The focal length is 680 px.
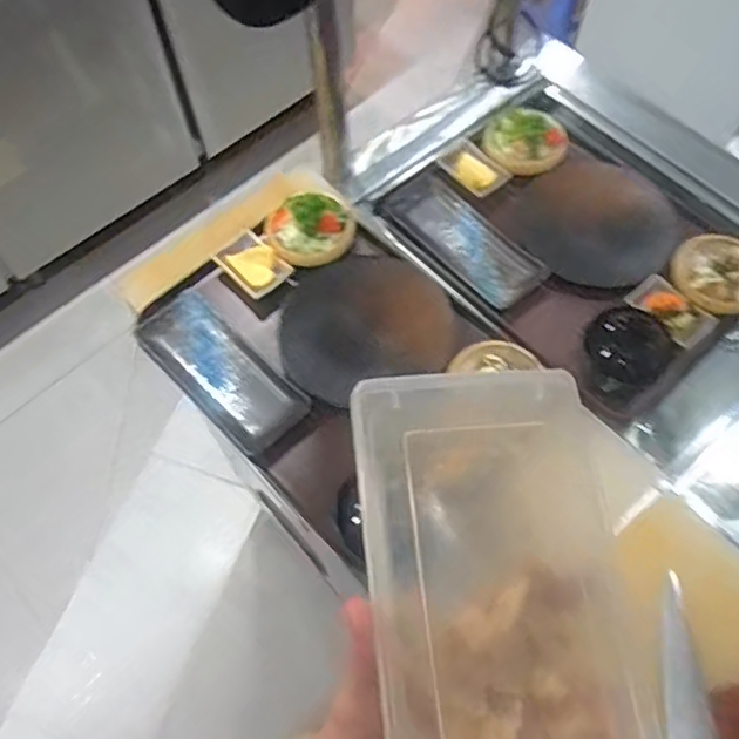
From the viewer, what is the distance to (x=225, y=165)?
1.856 metres

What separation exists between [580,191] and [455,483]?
24.33 inches

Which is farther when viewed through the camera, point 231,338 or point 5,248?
point 5,248

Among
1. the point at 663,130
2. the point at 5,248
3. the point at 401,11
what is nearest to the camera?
the point at 663,130

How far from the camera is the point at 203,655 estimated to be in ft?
4.795

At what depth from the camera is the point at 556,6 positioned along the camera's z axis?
214.3 centimetres

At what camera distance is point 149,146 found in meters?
1.700

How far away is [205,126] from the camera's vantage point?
174.4cm

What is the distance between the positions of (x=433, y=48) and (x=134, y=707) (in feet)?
6.237

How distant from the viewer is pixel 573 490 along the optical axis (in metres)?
0.378

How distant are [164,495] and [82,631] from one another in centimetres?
31.9

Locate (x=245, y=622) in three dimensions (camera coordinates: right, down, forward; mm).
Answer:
(-264, 540, 1461)

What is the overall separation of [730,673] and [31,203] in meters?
1.595

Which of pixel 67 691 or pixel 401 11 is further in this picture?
pixel 401 11

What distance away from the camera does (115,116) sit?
161.3 cm

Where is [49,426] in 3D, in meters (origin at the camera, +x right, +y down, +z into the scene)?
(-0.770, 0.137, 1.648)

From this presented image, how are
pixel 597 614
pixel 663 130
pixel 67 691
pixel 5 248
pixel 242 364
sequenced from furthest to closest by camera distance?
pixel 5 248 → pixel 67 691 → pixel 663 130 → pixel 242 364 → pixel 597 614

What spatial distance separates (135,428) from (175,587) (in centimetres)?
37.9

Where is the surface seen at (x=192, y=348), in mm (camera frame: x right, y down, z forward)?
(-198, -23, 766)

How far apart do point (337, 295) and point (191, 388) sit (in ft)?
0.653

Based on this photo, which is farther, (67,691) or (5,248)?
(5,248)

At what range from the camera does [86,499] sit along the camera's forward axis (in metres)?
1.654

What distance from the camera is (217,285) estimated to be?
2.598ft
